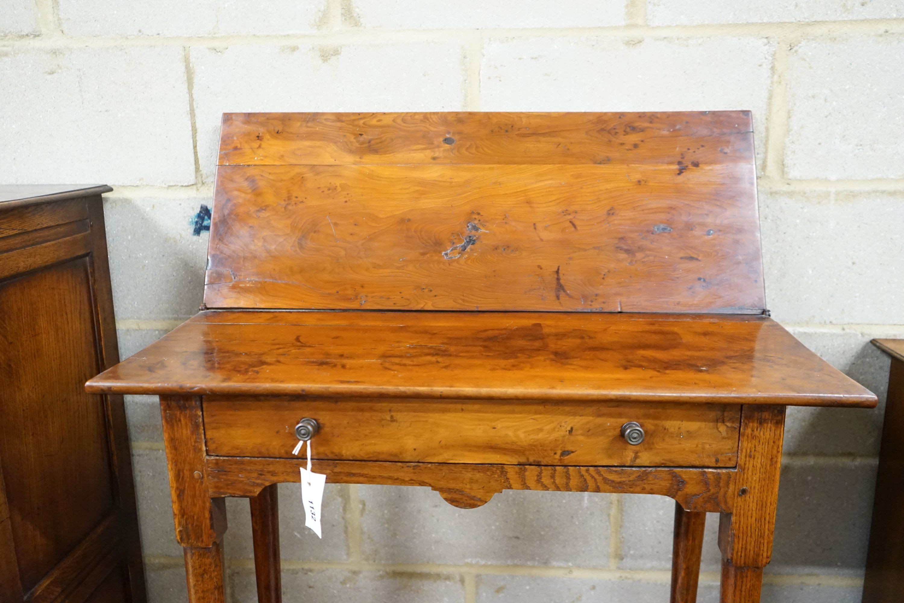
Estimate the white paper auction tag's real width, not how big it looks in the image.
about 2.5 centimetres

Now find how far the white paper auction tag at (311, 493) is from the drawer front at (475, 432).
about 19.9 centimetres

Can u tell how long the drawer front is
about 58.8 centimetres

